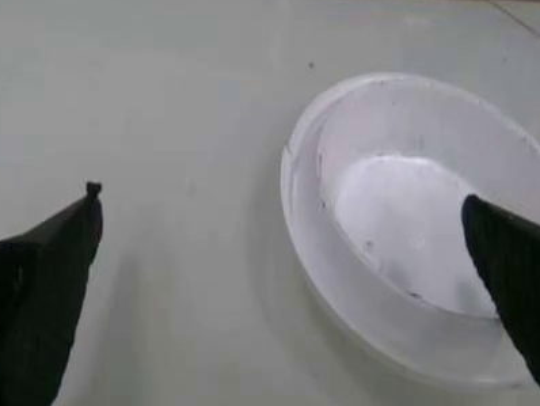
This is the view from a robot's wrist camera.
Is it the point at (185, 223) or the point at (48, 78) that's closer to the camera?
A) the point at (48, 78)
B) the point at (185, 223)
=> B
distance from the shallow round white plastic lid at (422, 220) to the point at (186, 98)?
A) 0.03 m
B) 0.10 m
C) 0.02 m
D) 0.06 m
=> B
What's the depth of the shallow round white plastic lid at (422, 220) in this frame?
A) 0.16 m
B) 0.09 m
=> A
